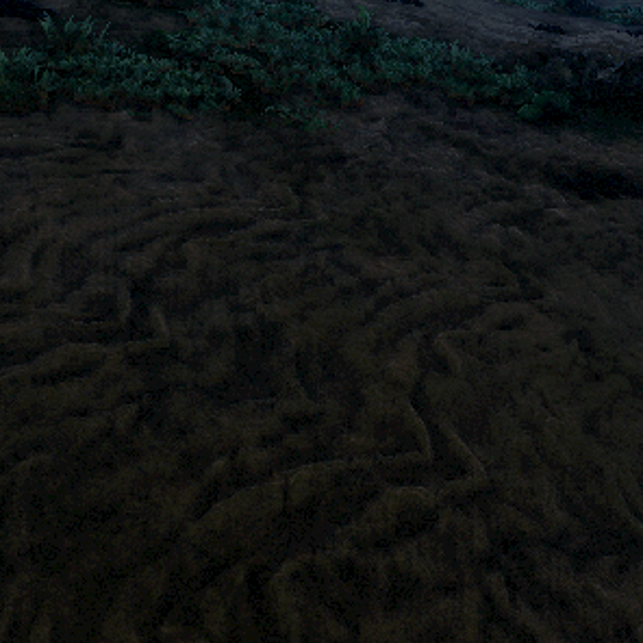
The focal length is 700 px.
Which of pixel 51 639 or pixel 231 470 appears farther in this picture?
pixel 231 470

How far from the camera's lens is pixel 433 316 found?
3.45 meters

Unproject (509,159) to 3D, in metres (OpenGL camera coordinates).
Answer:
(1.53, 1.31, -5.38)

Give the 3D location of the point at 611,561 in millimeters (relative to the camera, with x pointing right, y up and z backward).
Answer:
(981, -796, -2355)

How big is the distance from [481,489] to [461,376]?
24.9 inches

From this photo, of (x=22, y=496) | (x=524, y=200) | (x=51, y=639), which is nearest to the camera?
(x=51, y=639)

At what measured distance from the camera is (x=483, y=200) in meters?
4.64

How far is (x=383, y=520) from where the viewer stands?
241cm

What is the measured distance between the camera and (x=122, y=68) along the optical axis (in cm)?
574

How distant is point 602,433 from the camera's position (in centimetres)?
286

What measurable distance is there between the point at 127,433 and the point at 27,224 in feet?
5.20

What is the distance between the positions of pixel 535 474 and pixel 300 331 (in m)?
1.18

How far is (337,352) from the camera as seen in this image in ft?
10.3

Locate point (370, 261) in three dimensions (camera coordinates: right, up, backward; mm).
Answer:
(280, 335, -3795)

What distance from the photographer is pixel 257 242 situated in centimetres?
381

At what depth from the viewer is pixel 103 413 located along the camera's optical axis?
2708mm

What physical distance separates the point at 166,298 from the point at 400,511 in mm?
1520

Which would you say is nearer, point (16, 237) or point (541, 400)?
point (541, 400)

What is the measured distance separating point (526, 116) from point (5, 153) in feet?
14.1

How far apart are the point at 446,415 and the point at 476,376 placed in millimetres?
306

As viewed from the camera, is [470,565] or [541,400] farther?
[541,400]

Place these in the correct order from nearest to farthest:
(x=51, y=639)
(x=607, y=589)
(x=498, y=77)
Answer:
(x=51, y=639), (x=607, y=589), (x=498, y=77)

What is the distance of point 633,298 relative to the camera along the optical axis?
12.2 ft
